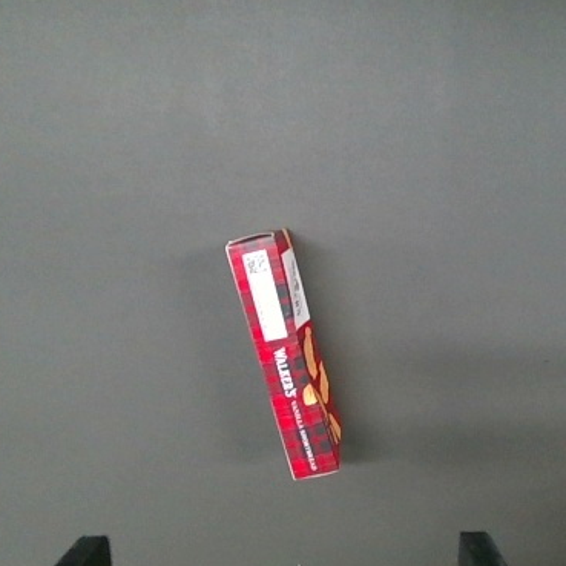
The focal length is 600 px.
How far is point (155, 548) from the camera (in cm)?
66.9
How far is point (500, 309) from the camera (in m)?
0.571
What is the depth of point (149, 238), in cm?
58.1
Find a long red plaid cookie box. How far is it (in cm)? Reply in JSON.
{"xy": [287, 353], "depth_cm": 49.7}
